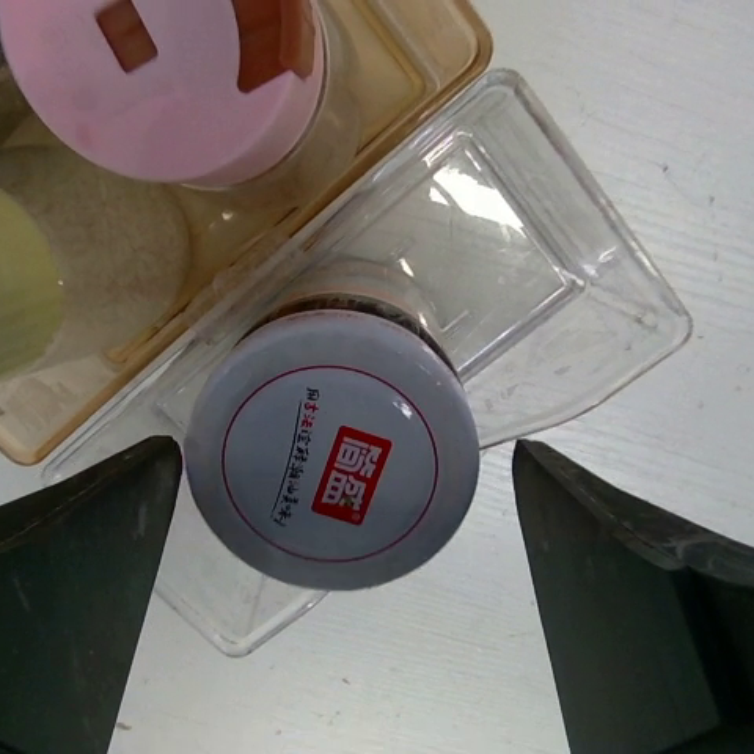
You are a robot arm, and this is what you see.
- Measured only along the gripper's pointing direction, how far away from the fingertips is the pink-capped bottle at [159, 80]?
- Approximately 1.4 cm.
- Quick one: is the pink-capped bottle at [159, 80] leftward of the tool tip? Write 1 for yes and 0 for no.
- 1
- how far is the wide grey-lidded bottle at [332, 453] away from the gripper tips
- Approximately 3.3 cm.
